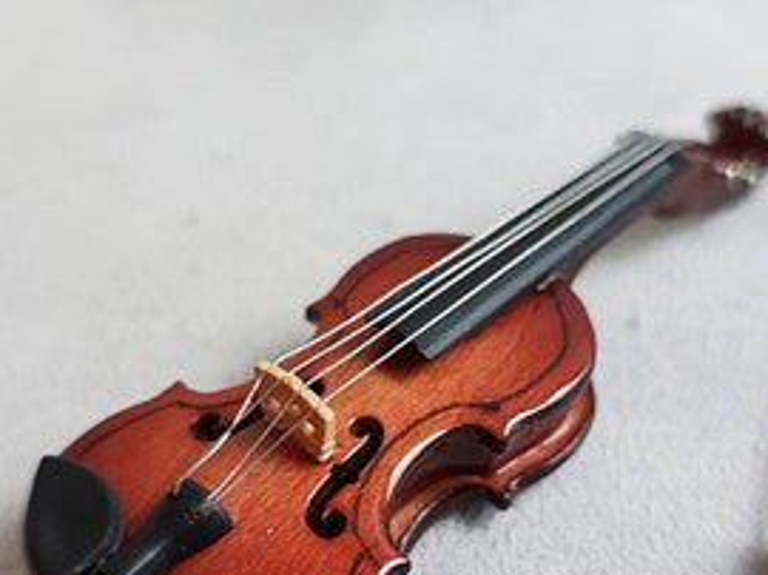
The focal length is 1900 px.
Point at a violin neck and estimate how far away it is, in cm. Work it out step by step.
Location: (530, 246)
Edges: (396, 334), (684, 146)
Size in the image = sqrt((684 - 396)^2 + (334 - 146)^2) = 344 px
Physical size: about 2.8 cm
Distance = focal length * physical size / size in the image = 1900 * 2.8 / 344 = 15.5 cm
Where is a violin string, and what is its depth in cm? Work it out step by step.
Location: (430, 286)
Edges: (174, 485), (658, 138)
Size in the image = sqrt((658 - 174)^2 + (485 - 138)^2) = 596 px
Physical size: about 4.9 cm
Distance = focal length * physical size / size in the image = 1900 * 4.9 / 596 = 15.6 cm
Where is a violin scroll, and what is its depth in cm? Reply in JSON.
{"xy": [723, 160], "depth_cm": 17.5}
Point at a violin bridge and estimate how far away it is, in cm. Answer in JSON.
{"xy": [297, 411], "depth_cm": 13.9}
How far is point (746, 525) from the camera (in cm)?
15.4
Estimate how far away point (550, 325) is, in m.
0.151
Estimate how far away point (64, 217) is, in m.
0.181
